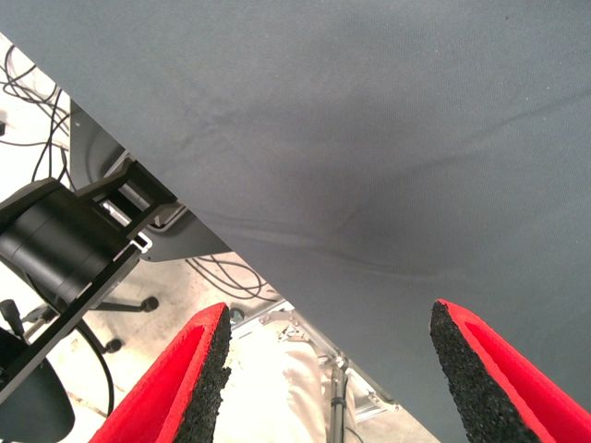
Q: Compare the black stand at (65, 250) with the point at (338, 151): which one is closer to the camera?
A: The point at (338, 151) is nearer.
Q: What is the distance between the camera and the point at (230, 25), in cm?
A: It's 20.6 centimeters away.
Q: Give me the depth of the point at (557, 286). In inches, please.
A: Looks like 10.2 inches.
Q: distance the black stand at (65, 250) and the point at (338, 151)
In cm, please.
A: Straight line: 41.9 centimeters.
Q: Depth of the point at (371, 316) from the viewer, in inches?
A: It's 11.6 inches away.
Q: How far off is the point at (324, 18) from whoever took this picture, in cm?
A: 19.8 centimeters from the camera.
